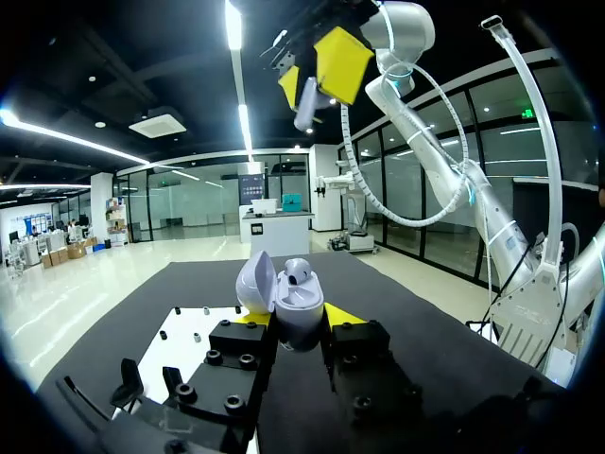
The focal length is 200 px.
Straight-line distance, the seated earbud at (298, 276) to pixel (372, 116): 4.1m.
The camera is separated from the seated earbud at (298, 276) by 0.1m.
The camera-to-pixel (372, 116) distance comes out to 3.3m.
